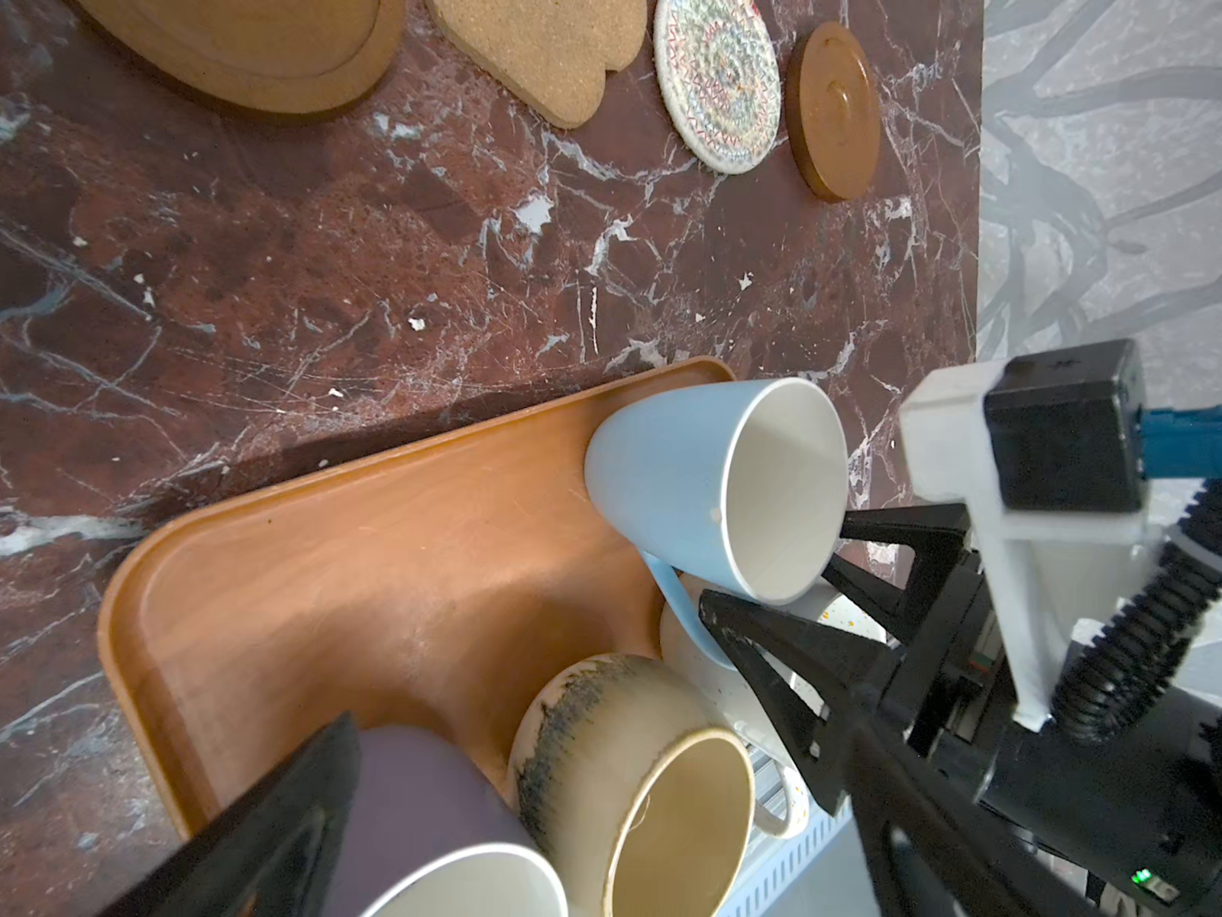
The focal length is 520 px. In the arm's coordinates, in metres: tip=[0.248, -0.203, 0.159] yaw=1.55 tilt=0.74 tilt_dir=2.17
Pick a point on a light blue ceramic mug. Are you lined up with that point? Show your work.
Light blue ceramic mug: pixel (670, 476)
Going straight down, the gripper lands at: (378, 571)
Gap right in the image ≈ 0.088 m
Gap up in the image ≈ 0.037 m
Image right, in the arm's axes = (cos(yaw), sin(yaw)) = (cos(1.55), sin(1.55)) = (0.021, 1.000)
Image up, in the arm's axes = (-sin(yaw), cos(yaw)) = (-1.000, 0.021)
Move = gap right * image right + gap up * image up = 0.088 * (0.021, 1.000) + 0.037 * (-1.000, 0.021) = (-0.035, 0.089) m
Goal = tip + move = (0.248, -0.203) + (-0.035, 0.089) = (0.213, -0.114) m
Distance to move = sqrt((-0.035)^2 + 0.089^2) = 0.096 m
Lined up (within 0.02 m)? 0.096 >= 0.02, so no
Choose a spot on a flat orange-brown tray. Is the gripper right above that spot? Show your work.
Flat orange-brown tray: pixel (314, 571)
Going straight down, the gripper lands at: (378, 571)
Gap right in the image ≈ -0.023 m
Gap up in the image ≈ 0.004 m
Image right, in the arm's axes = (cos(yaw), sin(yaw)) = (cos(1.55), sin(1.55)) = (0.021, 1.000)
Image up, in the arm's axes = (-sin(yaw), cos(yaw)) = (-1.000, 0.021)
Move = gap right * image right + gap up * image up = -0.023 * (0.021, 1.000) + 0.004 * (-1.000, 0.021) = (-0.004, -0.023) m
Goal = tip + move = (0.248, -0.203) + (-0.004, -0.023) = (0.244, -0.226) m
Distance to move = sqrt((-0.004)^2 + (-0.023)^2) = 0.023 m
Lined up (within 0.02 m)? 0.023 >= 0.02, so no
